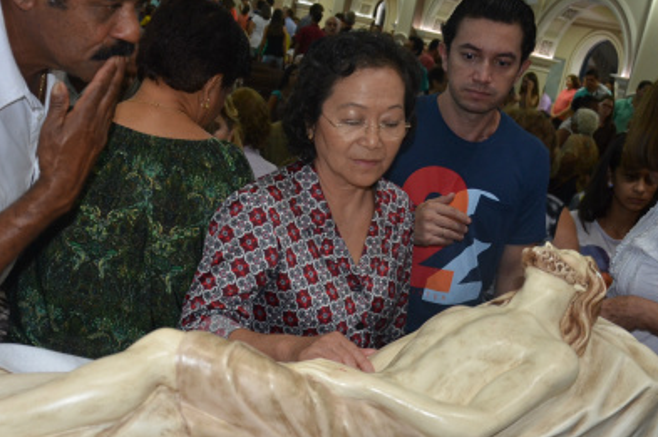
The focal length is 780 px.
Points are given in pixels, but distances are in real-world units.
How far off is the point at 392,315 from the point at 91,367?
944 mm

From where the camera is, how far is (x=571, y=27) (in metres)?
16.6

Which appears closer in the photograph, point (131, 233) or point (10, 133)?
point (10, 133)

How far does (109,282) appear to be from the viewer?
2017 mm

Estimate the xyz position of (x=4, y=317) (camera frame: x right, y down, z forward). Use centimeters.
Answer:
(-88, 27, 204)

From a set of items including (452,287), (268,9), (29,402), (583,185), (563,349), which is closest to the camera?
(29,402)

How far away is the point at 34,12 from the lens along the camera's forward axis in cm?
151

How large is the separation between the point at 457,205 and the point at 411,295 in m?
0.33

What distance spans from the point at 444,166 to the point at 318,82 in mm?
742

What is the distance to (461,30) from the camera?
2.63 m

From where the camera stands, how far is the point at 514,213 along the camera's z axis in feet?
8.65

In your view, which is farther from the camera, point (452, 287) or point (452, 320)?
point (452, 287)

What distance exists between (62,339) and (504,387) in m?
1.16

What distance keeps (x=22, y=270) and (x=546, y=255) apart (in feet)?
4.30

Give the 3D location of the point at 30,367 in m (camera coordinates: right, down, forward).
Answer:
(-0.59, 0.30, 1.50)

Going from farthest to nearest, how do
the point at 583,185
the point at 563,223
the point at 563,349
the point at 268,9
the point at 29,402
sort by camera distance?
the point at 268,9 → the point at 583,185 → the point at 563,223 → the point at 563,349 → the point at 29,402

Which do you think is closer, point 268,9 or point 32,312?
point 32,312

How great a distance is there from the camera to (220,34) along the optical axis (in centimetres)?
238

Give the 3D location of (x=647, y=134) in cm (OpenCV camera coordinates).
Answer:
(101, -27, 259)

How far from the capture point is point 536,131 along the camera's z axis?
15.8 ft

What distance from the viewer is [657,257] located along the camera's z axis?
8.10ft

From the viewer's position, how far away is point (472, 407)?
1.41 meters

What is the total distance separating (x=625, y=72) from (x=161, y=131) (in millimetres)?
12463
